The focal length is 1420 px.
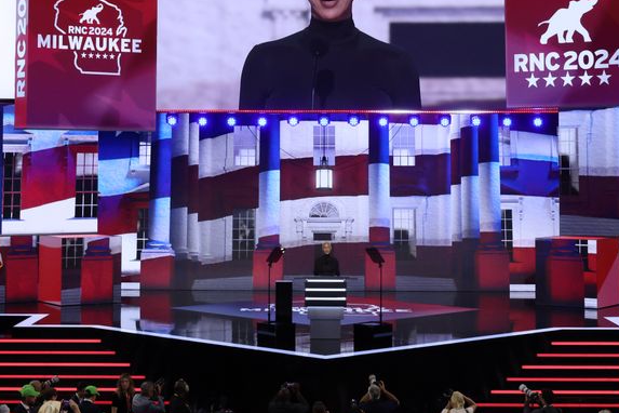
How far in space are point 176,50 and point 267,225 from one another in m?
3.93

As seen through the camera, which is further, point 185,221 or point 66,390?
point 185,221

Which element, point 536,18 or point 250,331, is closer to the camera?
point 250,331

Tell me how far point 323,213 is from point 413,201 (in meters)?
1.82

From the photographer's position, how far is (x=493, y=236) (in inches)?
1123

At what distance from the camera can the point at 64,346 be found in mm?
21839

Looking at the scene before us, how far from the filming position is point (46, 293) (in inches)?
1037

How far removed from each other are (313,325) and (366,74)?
8.43 m

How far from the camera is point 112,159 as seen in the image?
2690 centimetres

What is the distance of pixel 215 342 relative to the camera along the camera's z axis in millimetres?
20274

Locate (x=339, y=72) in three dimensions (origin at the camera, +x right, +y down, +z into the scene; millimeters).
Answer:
(598, -2636, 28001)

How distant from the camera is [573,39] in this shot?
25.8 meters

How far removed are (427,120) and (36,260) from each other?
8.15 m

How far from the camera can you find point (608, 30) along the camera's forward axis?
2551 centimetres

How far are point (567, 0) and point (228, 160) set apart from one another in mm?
7423

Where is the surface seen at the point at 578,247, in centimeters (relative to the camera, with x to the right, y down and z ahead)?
(504, 75, 2676)

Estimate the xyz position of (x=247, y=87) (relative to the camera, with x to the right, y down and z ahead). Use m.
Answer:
(-1.22, -2.36, 28.04)

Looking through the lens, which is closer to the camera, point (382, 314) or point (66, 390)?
point (66, 390)

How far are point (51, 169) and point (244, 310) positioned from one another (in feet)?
14.9

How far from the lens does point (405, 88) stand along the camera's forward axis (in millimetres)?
28001

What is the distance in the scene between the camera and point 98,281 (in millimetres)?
26539
